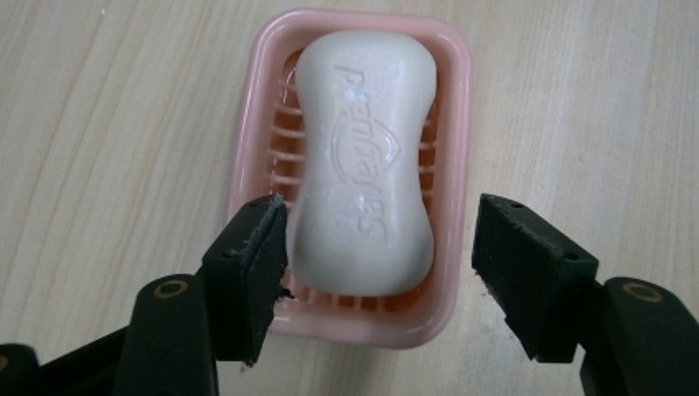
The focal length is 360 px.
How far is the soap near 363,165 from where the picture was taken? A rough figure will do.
113 mm
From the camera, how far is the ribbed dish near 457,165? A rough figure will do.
128 mm
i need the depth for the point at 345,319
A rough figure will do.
126 mm
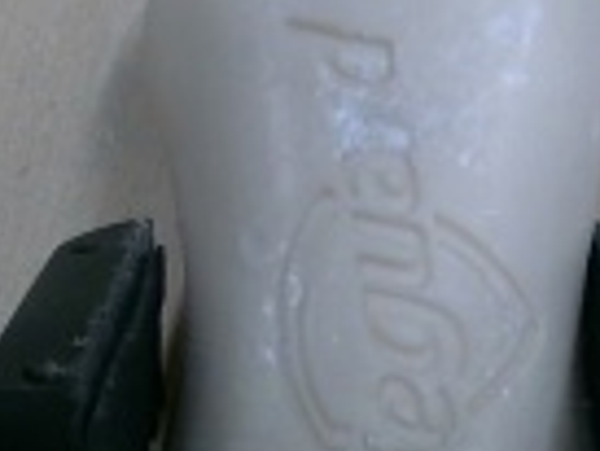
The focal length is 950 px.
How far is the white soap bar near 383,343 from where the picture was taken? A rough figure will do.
73 mm
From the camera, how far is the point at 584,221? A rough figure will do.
84 mm
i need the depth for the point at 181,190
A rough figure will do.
82 mm
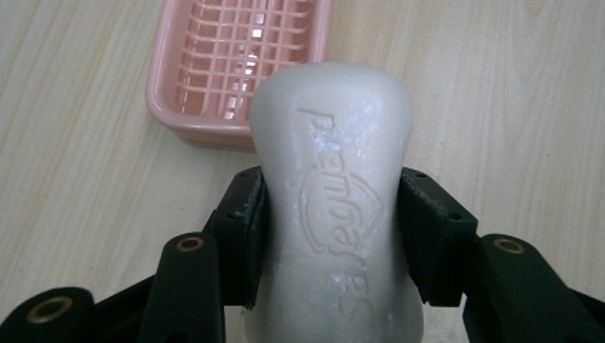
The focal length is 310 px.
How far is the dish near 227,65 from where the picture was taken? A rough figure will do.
171 mm
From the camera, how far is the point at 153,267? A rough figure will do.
170 mm
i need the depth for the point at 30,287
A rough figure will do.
171 mm
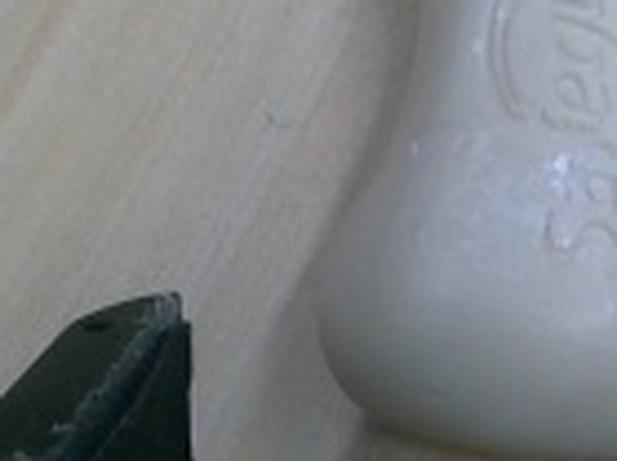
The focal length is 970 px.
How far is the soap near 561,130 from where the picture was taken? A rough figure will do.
112 mm
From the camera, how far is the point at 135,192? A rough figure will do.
153 mm
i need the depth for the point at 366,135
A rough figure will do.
150 mm
